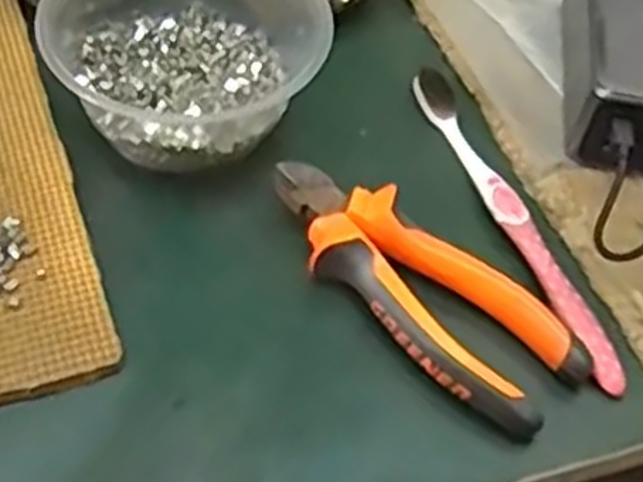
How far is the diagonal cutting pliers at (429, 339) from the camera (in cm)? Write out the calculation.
Edges: (294, 162), (576, 386)
Actual size across the line of sight ~ 15.7 cm
Size in the image = sqrt((576 - 294)**2 + (386 - 162)**2) = 360 px
Focal length ~ 970 px
Depth = focal length * actual size / size in the image = 970 * 15.7 / 360 = 42.3 cm
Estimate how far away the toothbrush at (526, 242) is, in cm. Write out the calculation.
Edges: (419, 71), (622, 396)
Actual size across the line of sight ~ 17.9 cm
Size in the image = sqrt((622 - 419)**2 + (396 - 71)**2) = 383 px
Depth = focal length * actual size / size in the image = 970 * 17.9 / 383 = 45.3 cm
